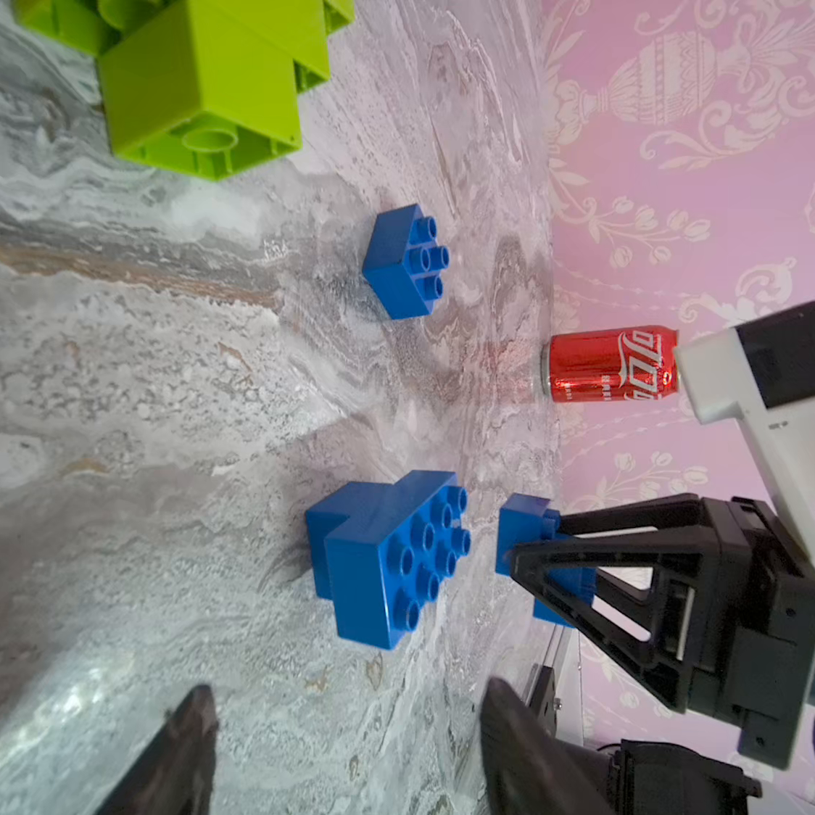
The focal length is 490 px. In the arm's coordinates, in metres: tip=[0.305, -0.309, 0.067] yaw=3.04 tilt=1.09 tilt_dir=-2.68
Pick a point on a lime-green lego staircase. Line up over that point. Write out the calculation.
Lime-green lego staircase: pixel (209, 67)
Where the gripper would land: (168, 643)
Error right in the image ≈ -0.017 m, ignoring height (the point only appears right of the landing spot because of the viewpoint)
Error up in the image ≈ 0.116 m
Image right, in the arm's axes = (cos(yaw), sin(yaw)) = (cos(3.04), sin(3.04)) = (-0.995, 0.101)
Image up, in the arm's axes = (-sin(yaw), cos(yaw)) = (-0.101, -0.995)
Move = error right × image right + error up × image up = -0.017 × (-0.995, 0.101) + 0.116 × (-0.101, -0.995) = (0.005, -0.117) m
Goal = tip + move = (0.305, -0.309) + (0.005, -0.117) = (0.310, -0.426) m
Distance to move = √(0.005² + (-0.117)²) = 0.117 m
Lined up before the move (within 0.02 m)? 0.117 ≥ 0.02, so no
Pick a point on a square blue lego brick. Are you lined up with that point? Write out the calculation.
Square blue lego brick: pixel (407, 258)
Where the gripper would land: (168, 643)
Error right in the image ≈ 0.097 m
Error up in the image ≈ 0.117 m
Image right, in the arm's axes = (cos(yaw), sin(yaw)) = (cos(3.04), sin(3.04)) = (-0.995, 0.101)
Image up, in the arm's axes = (-sin(yaw), cos(yaw)) = (-0.101, -0.995)
Move = error right × image right + error up × image up = 0.097 × (-0.995, 0.101) + 0.117 × (-0.101, -0.995) = (-0.108, -0.107) m
Goal = tip + move = (0.305, -0.309) + (-0.108, -0.107) = (0.197, -0.416) m
Distance to move = √((-0.108)² + (-0.107)²) = 0.152 m
Lined up (within 0.02 m)? 0.152 ≥ 0.02, so no
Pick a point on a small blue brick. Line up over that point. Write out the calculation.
Small blue brick: pixel (388, 536)
Where the gripper would land: (168, 643)
Error right in the image ≈ 0.048 m
Error up in the image ≈ 0.022 m
Image right, in the arm's axes = (cos(yaw), sin(yaw)) = (cos(3.04), sin(3.04)) = (-0.995, 0.101)
Image up, in the arm's axes = (-sin(yaw), cos(yaw)) = (-0.101, -0.995)
Move = error right × image right + error up × image up = 0.048 × (-0.995, 0.101) + 0.022 × (-0.101, -0.995) = (-0.050, -0.017) m
Goal = tip + move = (0.305, -0.309) + (-0.050, -0.017) = (0.255, -0.326) m
Distance to move = √((-0.050)² + (-0.017)²) = 0.053 m
Lined up before the move (within 0.02 m)? 0.053 ≥ 0.02, so no
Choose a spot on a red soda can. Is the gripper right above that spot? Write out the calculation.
Red soda can: pixel (615, 364)
Where the gripper would land: (168, 643)
Error right in the image ≈ 0.431 m
Error up in the image ≈ 0.114 m
Image right, in the arm's axes = (cos(yaw), sin(yaw)) = (cos(3.04), sin(3.04)) = (-0.995, 0.101)
Image up, in the arm's axes = (-sin(yaw), cos(yaw)) = (-0.101, -0.995)
Move = error right × image right + error up × image up = 0.431 × (-0.995, 0.101) + 0.114 × (-0.101, -0.995) = (-0.440, -0.070) m
Goal = tip + move = (0.305, -0.309) + (-0.440, -0.070) = (-0.135, -0.379) m
Distance to move = √((-0.440)² + (-0.070)²) = 0.446 m
Lined up (within 0.02 m)? 0.446 ≥ 0.02, so no
